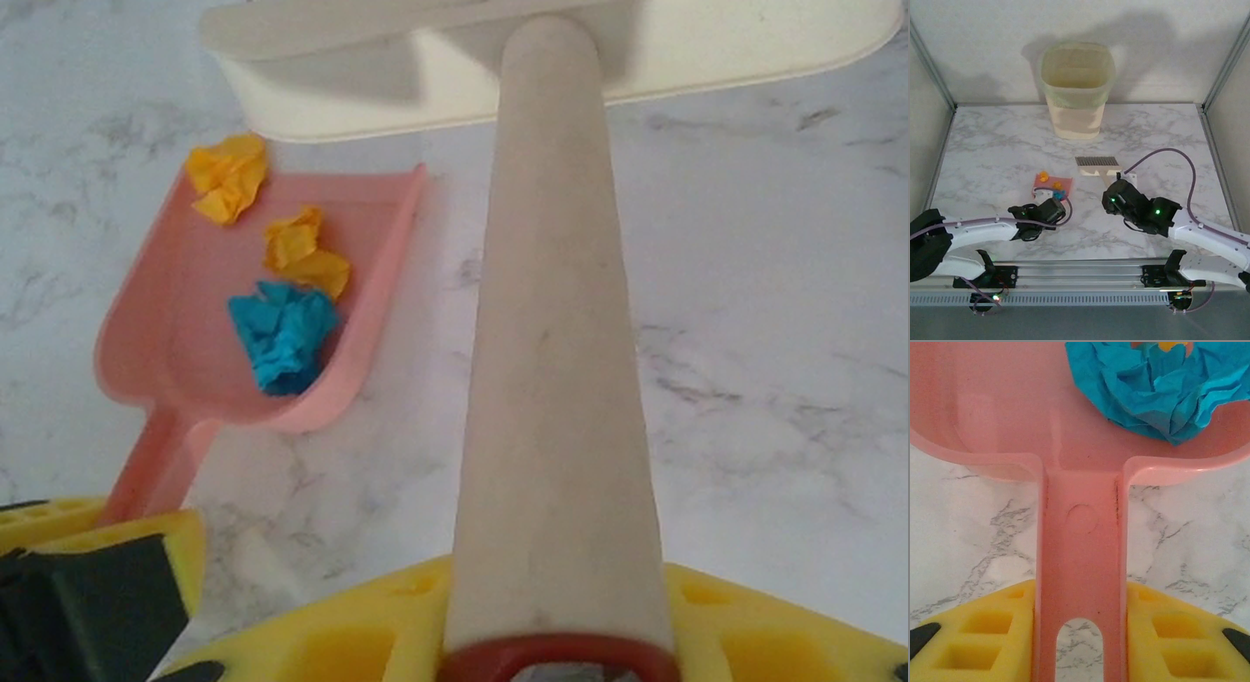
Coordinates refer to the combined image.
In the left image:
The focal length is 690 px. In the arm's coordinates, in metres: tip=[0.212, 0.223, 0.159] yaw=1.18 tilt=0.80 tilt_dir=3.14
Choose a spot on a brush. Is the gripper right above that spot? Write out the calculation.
Brush: at (549, 341)
Going straight down, the gripper lands at: (562, 595)
Error right in the picture ~ 0.004 m
Error up in the picture ~ 0.032 m
Picture right, in the arm's axes = (cos(yaw), sin(yaw)) = (cos(1.18), sin(1.18)) = (0.381, 0.925)
Picture up, in the arm's axes = (-sin(yaw), cos(yaw)) = (-0.925, 0.381)
Move = error right * picture right + error up * picture up = 0.004 * (0.381, 0.925) + 0.032 * (-0.925, 0.381) = (-0.028, 0.016) m
New position = tip + move = (0.212, 0.223) + (-0.028, 0.016) = (0.184, 0.239) m
Length of the move = sqrt((-0.028)**2 + 0.016**2) = 0.032 m
Lined up (within 0.02 m)? 0.032 >= 0.02, so no
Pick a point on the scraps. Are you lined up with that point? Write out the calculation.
Scraps: at (282, 334)
Going straight down, the gripper lands at: (562, 595)
Error right in the picture ~ -0.164 m
Error up in the picture ~ 0.085 m
Picture right, in the arm's axes = (cos(yaw), sin(yaw)) = (cos(1.18), sin(1.18)) = (0.381, 0.925)
Picture up, in the arm's axes = (-sin(yaw), cos(yaw)) = (-0.925, 0.381)
Move = error right * picture right + error up * picture up = -0.164 * (0.381, 0.925) + 0.085 * (-0.925, 0.381) = (-0.141, -0.119) m
New position = tip + move = (0.212, 0.223) + (-0.141, -0.119) = (0.071, 0.104) m
Length of the move = sqrt((-0.141)**2 + (-0.119)**2) = 0.185 m
Lined up (within 0.02 m)? 0.185 >= 0.02, so no
